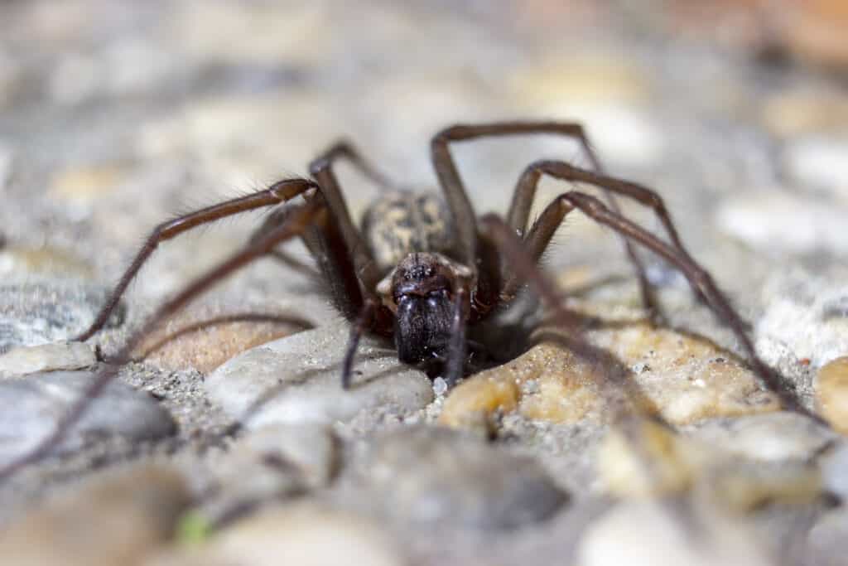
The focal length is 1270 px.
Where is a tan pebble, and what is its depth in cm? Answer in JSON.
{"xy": [604, 394], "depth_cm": 7.8}
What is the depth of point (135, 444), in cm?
7.3
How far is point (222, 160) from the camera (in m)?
0.11
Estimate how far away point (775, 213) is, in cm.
10.2
